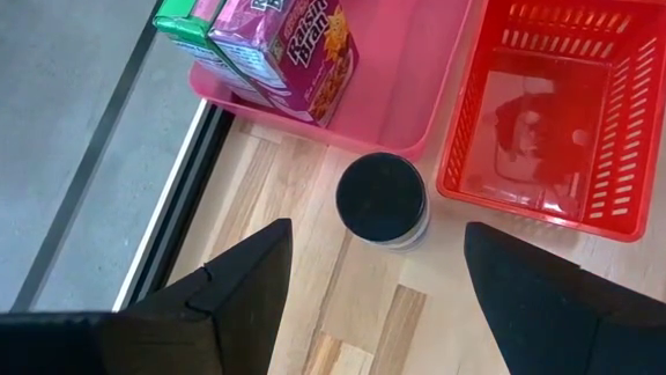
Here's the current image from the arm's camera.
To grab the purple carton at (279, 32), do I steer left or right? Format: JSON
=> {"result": "left"}
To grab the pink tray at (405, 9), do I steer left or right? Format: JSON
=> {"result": "right"}
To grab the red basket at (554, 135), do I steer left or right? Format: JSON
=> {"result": "right"}
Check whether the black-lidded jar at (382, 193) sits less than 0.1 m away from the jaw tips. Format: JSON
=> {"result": true}
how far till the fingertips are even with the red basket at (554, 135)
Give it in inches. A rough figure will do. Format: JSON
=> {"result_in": 7}
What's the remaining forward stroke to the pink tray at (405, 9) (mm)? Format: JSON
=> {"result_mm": 262}
